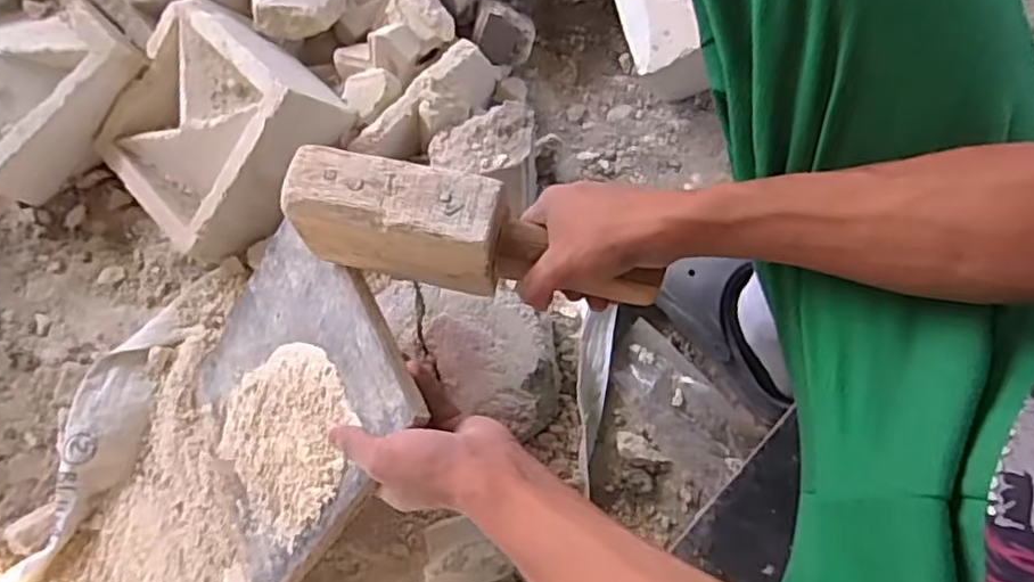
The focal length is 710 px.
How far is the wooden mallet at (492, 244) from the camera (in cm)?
48.4
